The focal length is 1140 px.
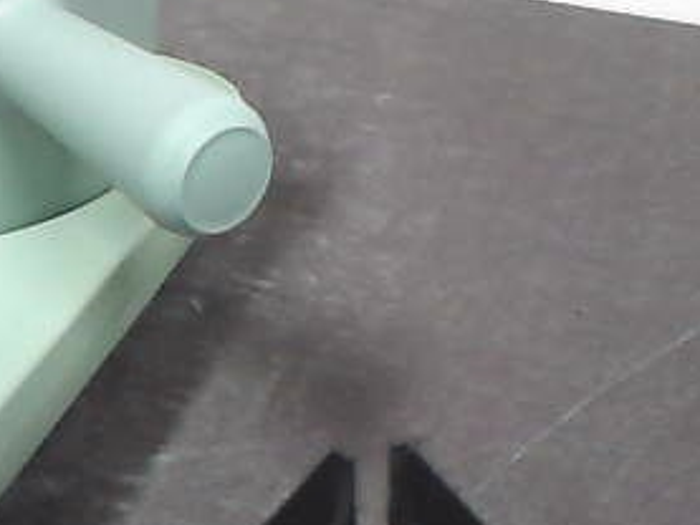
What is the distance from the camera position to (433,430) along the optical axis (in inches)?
13.54

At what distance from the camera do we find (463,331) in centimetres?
39.1

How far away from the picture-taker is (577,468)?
33.7 cm

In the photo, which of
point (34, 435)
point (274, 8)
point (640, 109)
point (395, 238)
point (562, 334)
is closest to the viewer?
point (34, 435)

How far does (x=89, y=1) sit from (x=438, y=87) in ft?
0.987

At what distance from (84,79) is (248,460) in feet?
0.412

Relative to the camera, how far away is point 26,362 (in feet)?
0.872

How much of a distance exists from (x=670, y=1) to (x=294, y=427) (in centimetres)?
47.1

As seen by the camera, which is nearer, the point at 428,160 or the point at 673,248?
the point at 673,248

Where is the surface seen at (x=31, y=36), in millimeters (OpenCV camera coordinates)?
(-75, -53, 268)

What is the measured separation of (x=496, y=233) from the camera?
451 millimetres

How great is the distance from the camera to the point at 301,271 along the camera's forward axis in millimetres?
413

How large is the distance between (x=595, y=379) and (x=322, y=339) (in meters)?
0.091

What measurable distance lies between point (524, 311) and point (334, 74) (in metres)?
0.218

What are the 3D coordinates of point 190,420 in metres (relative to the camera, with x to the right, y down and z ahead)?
(-0.047, 0.046, 0.338)

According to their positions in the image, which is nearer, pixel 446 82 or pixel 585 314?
pixel 585 314

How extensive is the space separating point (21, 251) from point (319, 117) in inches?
9.73

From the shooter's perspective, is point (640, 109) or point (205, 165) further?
point (640, 109)

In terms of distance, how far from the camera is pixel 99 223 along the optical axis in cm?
31.9

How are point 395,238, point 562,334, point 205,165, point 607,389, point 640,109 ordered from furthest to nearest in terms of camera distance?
point 640,109 → point 395,238 → point 562,334 → point 607,389 → point 205,165

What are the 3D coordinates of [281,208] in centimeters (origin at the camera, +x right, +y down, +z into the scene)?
(-2.7, -2.2, 45.2)

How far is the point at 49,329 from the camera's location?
0.277 meters

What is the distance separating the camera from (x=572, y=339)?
392mm
